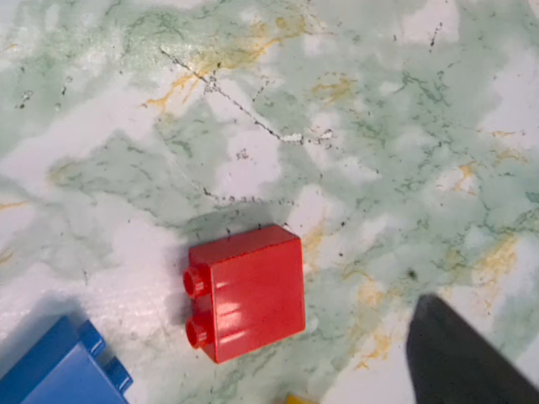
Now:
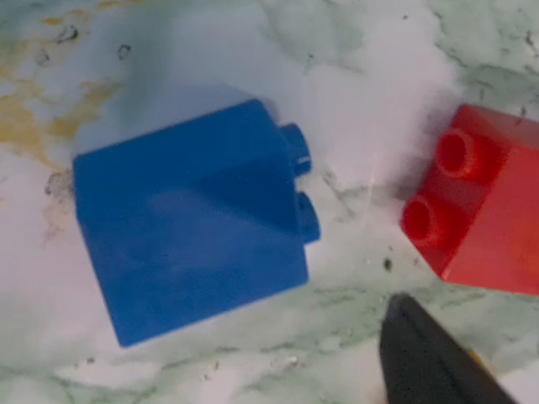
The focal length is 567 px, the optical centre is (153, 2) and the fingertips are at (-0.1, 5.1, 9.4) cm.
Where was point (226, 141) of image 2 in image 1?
[49, 354]
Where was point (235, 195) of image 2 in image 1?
[67, 383]
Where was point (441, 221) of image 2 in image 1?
[202, 326]
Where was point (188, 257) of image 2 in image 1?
out of view
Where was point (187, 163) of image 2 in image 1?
[29, 381]
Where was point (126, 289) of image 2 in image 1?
out of view
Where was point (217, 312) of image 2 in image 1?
out of view
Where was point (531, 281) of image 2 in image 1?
[276, 331]
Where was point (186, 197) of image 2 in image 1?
[35, 401]
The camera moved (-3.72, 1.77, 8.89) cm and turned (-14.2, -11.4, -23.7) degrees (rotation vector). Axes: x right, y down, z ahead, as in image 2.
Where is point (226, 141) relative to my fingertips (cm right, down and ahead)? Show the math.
Same point in image 1: (49, 354)
Lens distortion: small
Without the rotation = (49, 354) rotated by (14.2, 11.4, 23.7) degrees = (77, 139)
Shift in x = 77 - 226 = -149 px
Pixels from centre = 77 - 153 = -76 px
Depth = (focal length * move right - pixels from centre * move ahead) / shift = (567 * (-3.72) - (-76) * 8.89) / (-149) = (-2109.24 - (-675.64)) / (-149) = -1433.6 / (-149) = 9.6 cm
Right of the camera ≈ 1.2 cm
Down from the camera ≈ 2.2 cm
Offset = (right, down, depth) - fingertips = (1.2, 2.2, 9.6) - (-0.1, 5.1, 9.4) = (1.3, -2.9, 0.2) cm
Would closing now pinch that exact spot? no
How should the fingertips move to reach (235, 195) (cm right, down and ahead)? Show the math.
Same point in image 1: (67, 383)
Lens distortion: small
Without the rotation = (67, 383) rotated by (14.2, 11.4, 23.7) degrees = (82, 166)
Shift in x = 82 - 235 = -153 px
Pixels from centre = 82 - 153 = -71 px
Depth = (focal length * move right - pixels from centre * move ahead) / shift = (567 * (-3.72) - (-71) * 8.89) / (-153) = (-2109.24 - (-631.19)) / (-153) = -1478.05 / (-153) = 9.7 cm
Right of the camera ≈ 1.4 cm
Down from the camera ≈ 3.1 cm
Offset = (right, down, depth) - fingertips = (1.4, 3.1, 9.7) - (-0.1, 5.1, 9.4) = (1.5, -2.0, 0.3) cm
Would closing now pinch that exact spot? maybe
